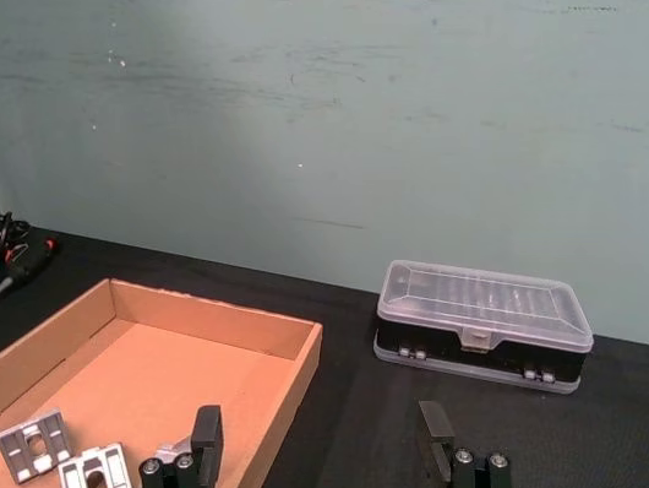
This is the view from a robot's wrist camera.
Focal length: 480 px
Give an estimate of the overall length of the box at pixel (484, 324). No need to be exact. approximately 153 millimeters
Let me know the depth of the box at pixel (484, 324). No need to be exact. approximately 362 millimeters
